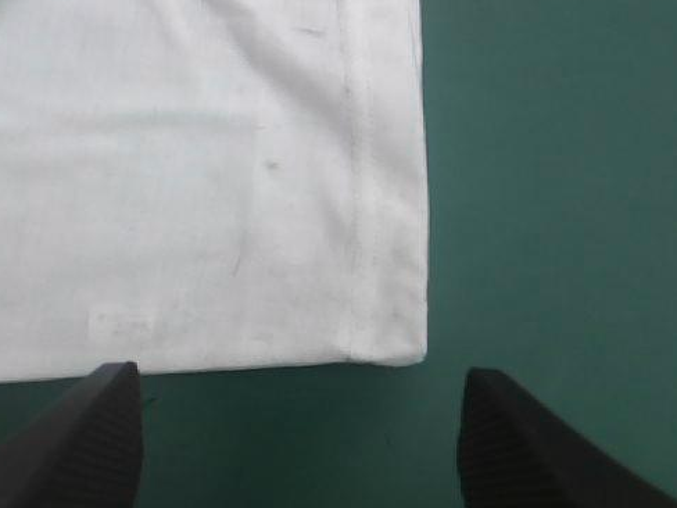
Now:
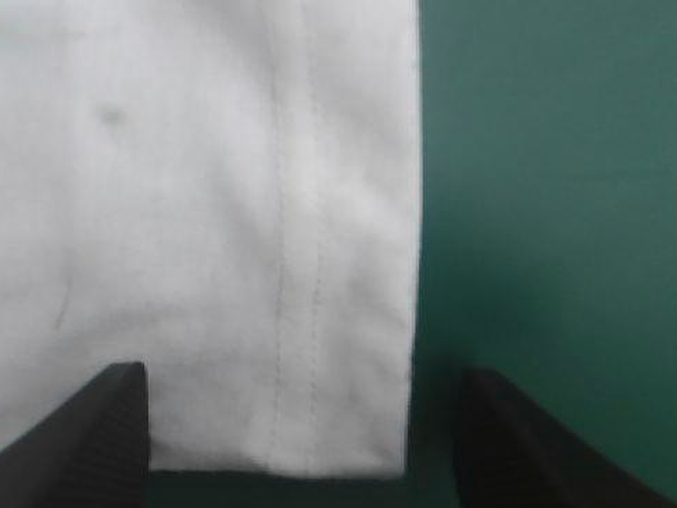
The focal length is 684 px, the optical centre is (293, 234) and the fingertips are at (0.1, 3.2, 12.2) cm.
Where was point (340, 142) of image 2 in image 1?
[386, 178]
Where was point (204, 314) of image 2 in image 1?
[312, 270]
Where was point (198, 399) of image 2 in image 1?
[307, 319]
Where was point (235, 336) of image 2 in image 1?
[328, 283]
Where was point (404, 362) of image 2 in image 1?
[423, 292]
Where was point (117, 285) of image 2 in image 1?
[266, 252]
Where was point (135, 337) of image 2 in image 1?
[273, 283]
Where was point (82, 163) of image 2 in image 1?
[255, 188]
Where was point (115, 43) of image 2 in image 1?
[277, 132]
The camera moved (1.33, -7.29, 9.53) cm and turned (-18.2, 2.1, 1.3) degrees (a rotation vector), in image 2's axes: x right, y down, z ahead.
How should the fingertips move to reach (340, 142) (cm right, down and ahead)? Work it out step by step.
In image 1: (386, 178)
Lens distortion: small
Corrected for the turn = (386, 178) rotated by (18.2, -2.1, -1.3) degrees = (363, -56)
Parallax in y = -56 - 142 = -198 px
Pixels from centre = -56 - 234 = -290 px
Depth = (focal length · move down - pixels from centre · move ahead) / parallax = (684 · (-7.29) - (-290) · 9.53) / (-198) = (-4986.36 - (-2763.7)) / (-198) = -2222.66 / (-198) = 11.2 cm
Right of the camera = (x - centre x) · depth / focal length = (340 - 293) · 11.2 / 684 = 0.8 cm
Down from the camera = (y - centre y) · depth / focal length = (142 - 234) · 11.2 / 684 = -1.5 cm
Offset = (right, down, depth) - fingertips = (0.8, -1.5, 11.2) - (0.1, 3.2, 12.2) = (0.7, -4.7, -1.0) cm
Between the fingers? no
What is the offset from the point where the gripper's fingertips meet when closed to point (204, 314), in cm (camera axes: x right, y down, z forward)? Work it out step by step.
In image 1: (312, 270)
Lens distortion: small
Corrected for the turn = (312, 270) rotated by (18.2, -2.1, -1.3) degrees = (285, 48)
Parallax in y = 48 - 314 = -266 px
Pixels from centre = 48 - 234 = -186 px
Depth = (focal length · move down - pixels from centre · move ahead) / parallax = (684 · (-7.29) - (-186) · 9.53) / (-266) = (-4986.36 - (-1772.58)) / (-266) = -3213.78 / (-266) = 12.1 cm
Right of the camera = (x - centre x) · depth / focal length = (204 - 293) · 12.1 / 684 = -1.6 cm
Down from the camera = (y - centre y) · depth / focal length = (314 - 234) · 12.1 / 684 = 1.4 cm
Offset = (right, down, depth) - fingertips = (-1.6, 1.4, 12.1) - (0.1, 3.2, 12.2) = (-1.7, -1.8, -0.1) cm
Between the fingers? maybe
